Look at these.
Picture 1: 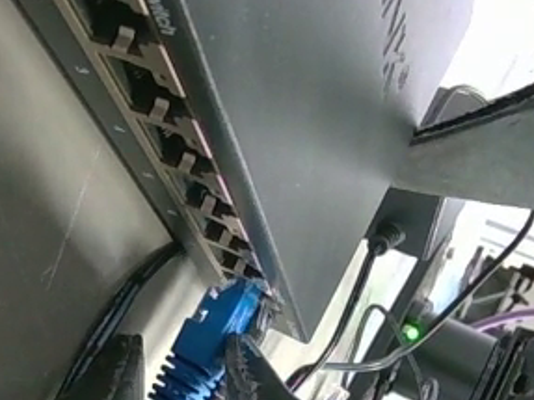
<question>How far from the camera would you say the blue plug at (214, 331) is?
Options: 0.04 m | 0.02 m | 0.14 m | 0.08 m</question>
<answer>0.14 m</answer>
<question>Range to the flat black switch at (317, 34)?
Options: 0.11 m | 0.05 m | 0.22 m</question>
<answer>0.11 m</answer>
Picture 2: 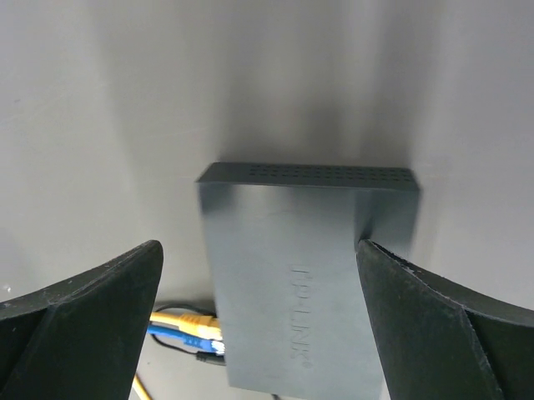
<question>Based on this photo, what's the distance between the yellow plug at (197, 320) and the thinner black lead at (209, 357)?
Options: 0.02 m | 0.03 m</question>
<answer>0.03 m</answer>
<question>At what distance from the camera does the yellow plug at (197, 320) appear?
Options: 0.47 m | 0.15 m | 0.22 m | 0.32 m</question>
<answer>0.22 m</answer>
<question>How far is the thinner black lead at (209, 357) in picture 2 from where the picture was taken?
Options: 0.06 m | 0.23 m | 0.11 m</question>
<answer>0.23 m</answer>
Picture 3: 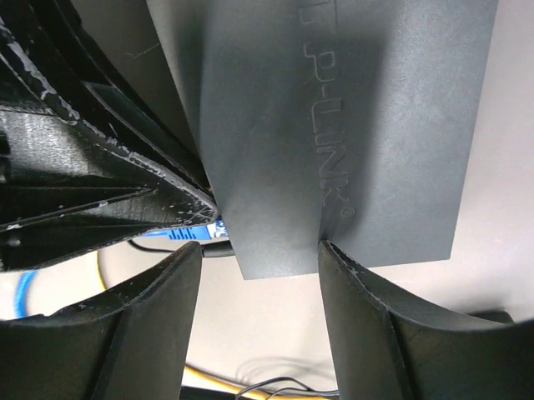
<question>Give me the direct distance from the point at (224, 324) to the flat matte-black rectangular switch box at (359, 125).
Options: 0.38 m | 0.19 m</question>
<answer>0.19 m</answer>
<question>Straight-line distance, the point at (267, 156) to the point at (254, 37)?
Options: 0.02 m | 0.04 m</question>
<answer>0.04 m</answer>
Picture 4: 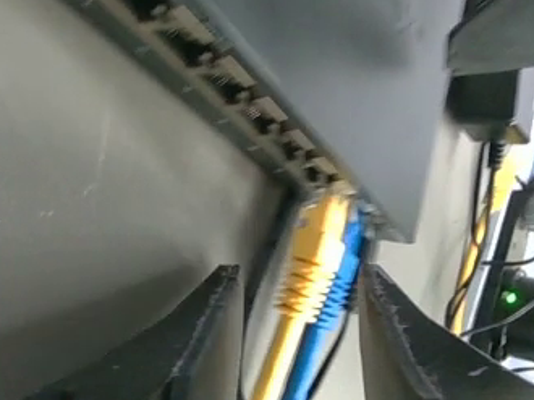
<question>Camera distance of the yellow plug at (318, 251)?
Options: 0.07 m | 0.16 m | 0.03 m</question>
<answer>0.16 m</answer>
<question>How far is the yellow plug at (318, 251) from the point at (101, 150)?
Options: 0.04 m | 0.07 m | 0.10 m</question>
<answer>0.07 m</answer>
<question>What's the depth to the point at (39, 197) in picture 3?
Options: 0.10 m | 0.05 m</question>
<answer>0.10 m</answer>
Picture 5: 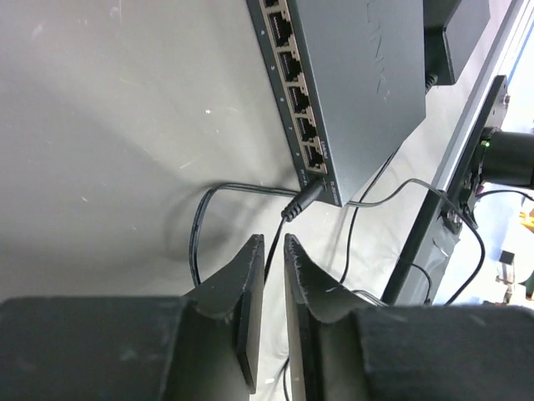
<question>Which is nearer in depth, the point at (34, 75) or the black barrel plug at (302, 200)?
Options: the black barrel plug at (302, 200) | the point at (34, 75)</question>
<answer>the point at (34, 75)</answer>
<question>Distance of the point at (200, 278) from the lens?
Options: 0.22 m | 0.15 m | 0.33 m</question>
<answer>0.15 m</answer>
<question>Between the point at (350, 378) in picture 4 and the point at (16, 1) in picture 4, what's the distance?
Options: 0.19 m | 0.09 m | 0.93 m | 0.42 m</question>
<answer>0.19 m</answer>
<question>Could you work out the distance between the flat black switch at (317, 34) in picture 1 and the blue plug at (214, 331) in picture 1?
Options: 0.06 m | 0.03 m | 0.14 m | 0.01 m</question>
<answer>0.06 m</answer>
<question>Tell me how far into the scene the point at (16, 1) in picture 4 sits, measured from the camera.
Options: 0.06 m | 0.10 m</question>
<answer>0.10 m</answer>
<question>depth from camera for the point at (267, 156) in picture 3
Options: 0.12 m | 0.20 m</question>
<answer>0.12 m</answer>
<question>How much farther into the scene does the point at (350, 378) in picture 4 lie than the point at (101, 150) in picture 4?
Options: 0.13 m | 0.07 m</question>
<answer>0.13 m</answer>
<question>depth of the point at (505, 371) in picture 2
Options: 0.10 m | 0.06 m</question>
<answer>0.06 m</answer>
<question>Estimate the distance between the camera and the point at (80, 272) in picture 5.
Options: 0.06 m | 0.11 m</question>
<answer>0.11 m</answer>
